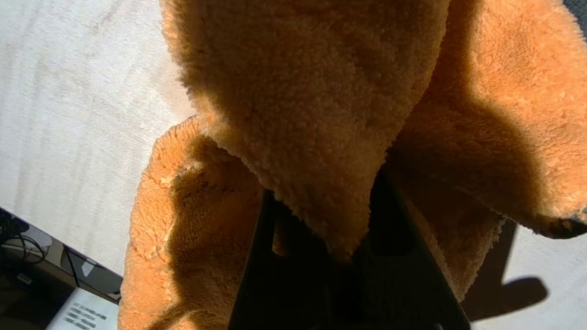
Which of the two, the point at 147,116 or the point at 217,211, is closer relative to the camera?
the point at 217,211

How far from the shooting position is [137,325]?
12.7 cm

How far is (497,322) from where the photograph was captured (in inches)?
5.96

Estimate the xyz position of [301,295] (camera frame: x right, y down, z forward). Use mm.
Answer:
(1, 25, 77)

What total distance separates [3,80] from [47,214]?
5.6 centimetres

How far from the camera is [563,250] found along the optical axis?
136mm

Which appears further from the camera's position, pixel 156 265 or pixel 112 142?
pixel 112 142

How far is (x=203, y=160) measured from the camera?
0.363 ft

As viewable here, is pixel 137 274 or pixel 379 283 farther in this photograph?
pixel 137 274

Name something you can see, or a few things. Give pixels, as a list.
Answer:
- cloth (339, 219)

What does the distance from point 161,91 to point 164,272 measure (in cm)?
6.0

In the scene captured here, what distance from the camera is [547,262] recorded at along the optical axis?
0.454 ft

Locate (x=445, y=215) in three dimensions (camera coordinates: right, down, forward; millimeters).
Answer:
(43, 14, 115)

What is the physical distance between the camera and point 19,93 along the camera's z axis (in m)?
0.147

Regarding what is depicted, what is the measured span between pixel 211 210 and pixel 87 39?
7.5 cm

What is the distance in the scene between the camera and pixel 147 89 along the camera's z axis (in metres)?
0.138

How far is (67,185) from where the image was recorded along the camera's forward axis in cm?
15.9
